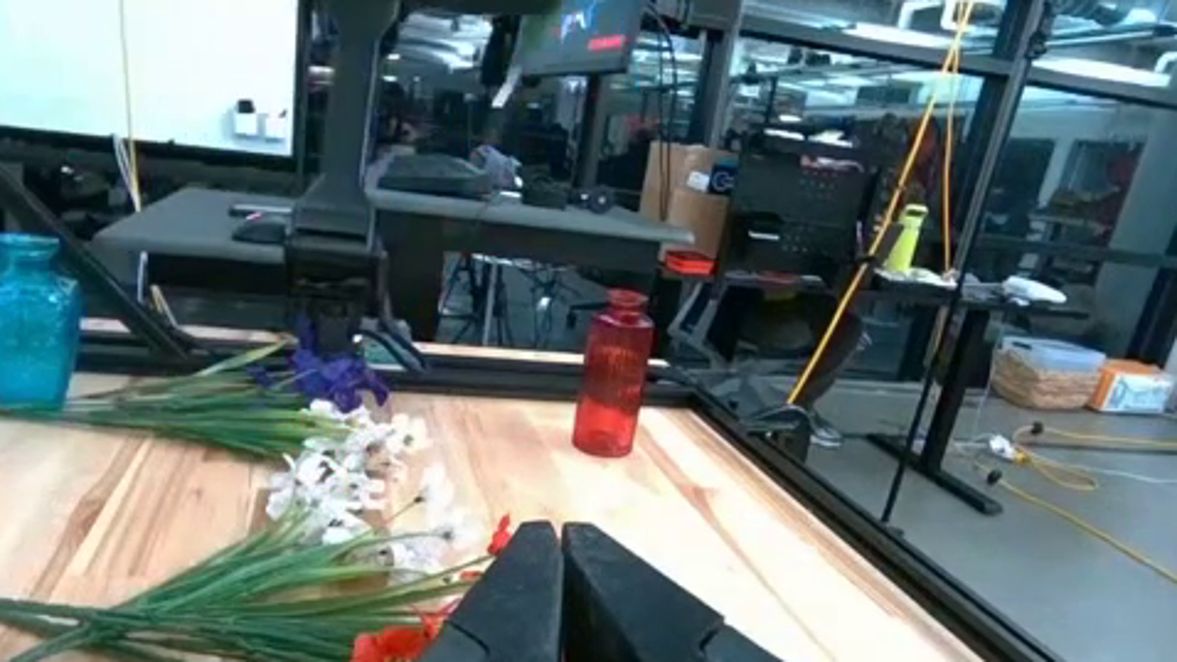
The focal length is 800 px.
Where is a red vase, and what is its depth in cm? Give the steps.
Position in the image: (621, 328)
Edges: (598, 453), (630, 291)
Apparent size = sqrt((630 - 598)^2 + (453 - 291)^2) = 165 px
Real size: about 13.5 cm
Depth = focal length * real size / apparent size = 800 * 13.5 / 165 = 65.5 cm
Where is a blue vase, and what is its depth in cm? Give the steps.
Position in the image: (25, 299)
Edges: (24, 235), (24, 402)
Apparent size = 402 - 235 = 167 px
Real size: about 12.3 cm
Depth = focal length * real size / apparent size = 800 * 12.3 / 167 = 58.9 cm
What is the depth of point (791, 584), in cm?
49.8
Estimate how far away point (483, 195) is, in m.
1.140
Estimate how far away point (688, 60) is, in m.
3.486
